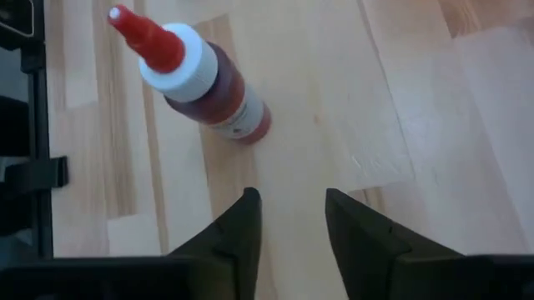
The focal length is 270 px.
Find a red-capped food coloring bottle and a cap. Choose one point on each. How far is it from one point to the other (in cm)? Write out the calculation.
Red-capped food coloring bottle: pixel (188, 69), depth ≈ 9.8 cm
Cap: pixel (156, 44), depth ≈ 8.8 cm
Difference across the image ≈ 0.9 cm
Depth difference = 9.8 - 8.8 = 1.0 cm
Straight-line distance = √(difference across the image² + depth difference²) = √(0.9² + 1.0²) = 1.3 cm
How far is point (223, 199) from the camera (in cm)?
18.3
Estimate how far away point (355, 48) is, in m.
0.179
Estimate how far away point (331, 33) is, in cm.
18.4
